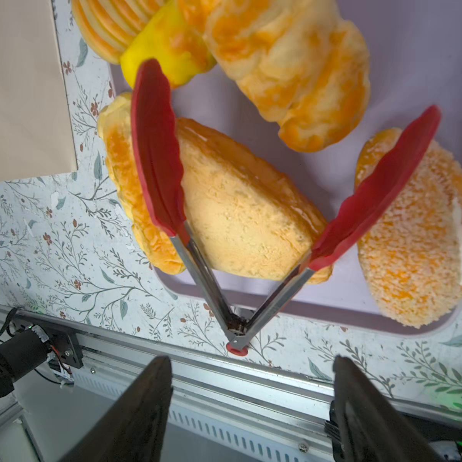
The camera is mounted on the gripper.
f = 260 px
**Turned upside down by a half turn, would the image show the lilac tray near (428, 41) in its left half?**
Yes.

**Going by the picture, should the lilac tray near (428, 41) be shifted left or right to make it more off-centre?**
Right.

